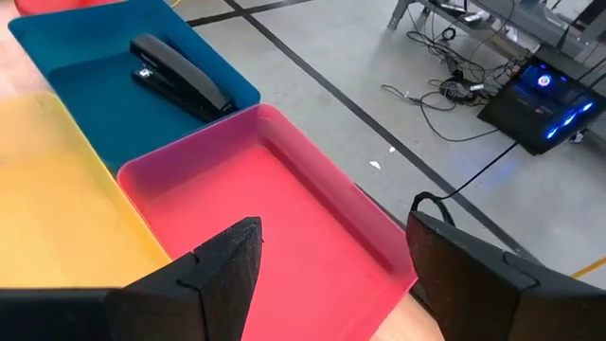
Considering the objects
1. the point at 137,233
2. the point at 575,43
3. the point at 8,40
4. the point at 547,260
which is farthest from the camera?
the point at 575,43

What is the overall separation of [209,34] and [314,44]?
27.85 inches

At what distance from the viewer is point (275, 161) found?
0.400 meters

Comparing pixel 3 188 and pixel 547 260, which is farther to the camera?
pixel 547 260

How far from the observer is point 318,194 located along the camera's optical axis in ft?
1.232

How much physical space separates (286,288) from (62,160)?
0.929ft

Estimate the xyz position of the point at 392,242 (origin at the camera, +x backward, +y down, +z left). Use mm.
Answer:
(-323, 75, -94)

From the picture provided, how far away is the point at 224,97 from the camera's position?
397 millimetres

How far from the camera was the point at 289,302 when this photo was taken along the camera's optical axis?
0.994 feet

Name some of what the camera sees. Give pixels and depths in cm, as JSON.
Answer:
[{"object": "pink bin", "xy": [284, 199], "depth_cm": 37.2}, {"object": "black stapler", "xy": [180, 74], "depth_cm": 38.0}]

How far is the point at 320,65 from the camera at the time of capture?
6.595 feet

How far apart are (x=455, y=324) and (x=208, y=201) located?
30.8cm

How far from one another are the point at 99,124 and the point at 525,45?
2578mm

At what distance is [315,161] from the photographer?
35.4 centimetres

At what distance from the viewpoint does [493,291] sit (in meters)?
0.063

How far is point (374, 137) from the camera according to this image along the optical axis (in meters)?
1.710

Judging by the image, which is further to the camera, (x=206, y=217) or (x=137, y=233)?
(x=206, y=217)

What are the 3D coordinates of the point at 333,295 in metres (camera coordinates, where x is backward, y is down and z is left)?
(-0.316, 0.127, -0.031)
